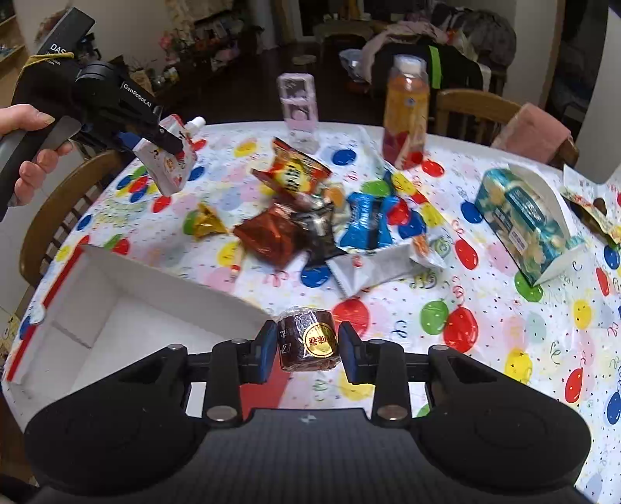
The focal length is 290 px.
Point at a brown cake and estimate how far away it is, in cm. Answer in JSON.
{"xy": [307, 343], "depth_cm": 14.0}
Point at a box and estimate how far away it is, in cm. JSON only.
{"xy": [117, 310], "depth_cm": 34.4}
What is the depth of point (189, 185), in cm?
48.7
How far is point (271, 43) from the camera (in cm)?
365.8
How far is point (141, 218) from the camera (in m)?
0.451
